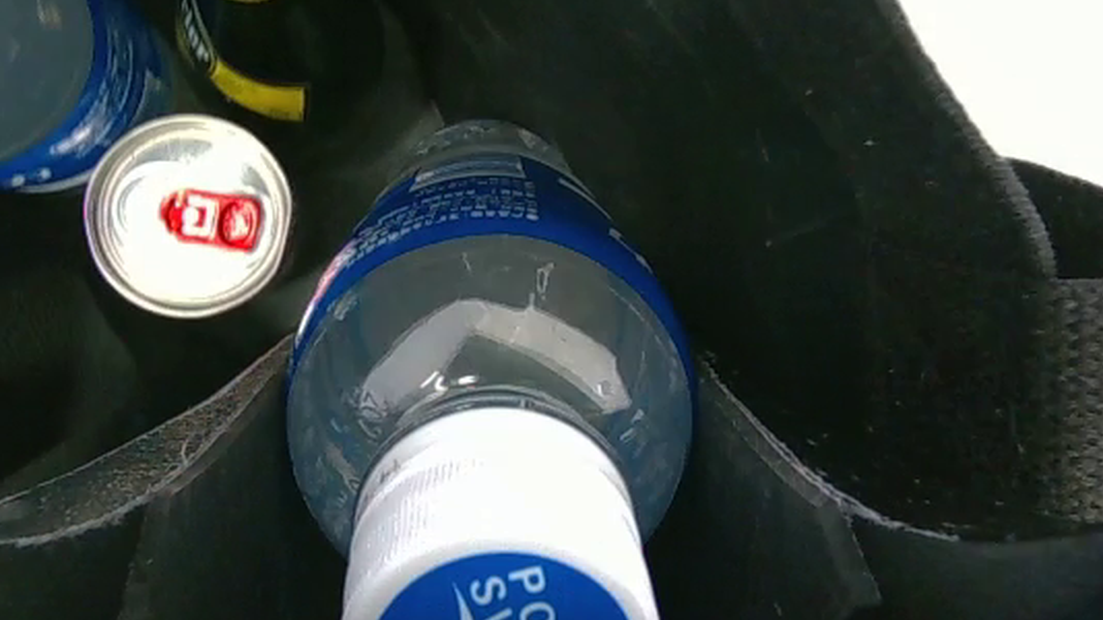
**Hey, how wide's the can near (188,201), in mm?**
about 52 mm

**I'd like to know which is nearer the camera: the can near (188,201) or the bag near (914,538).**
the bag

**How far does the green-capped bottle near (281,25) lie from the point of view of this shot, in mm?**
about 199 mm

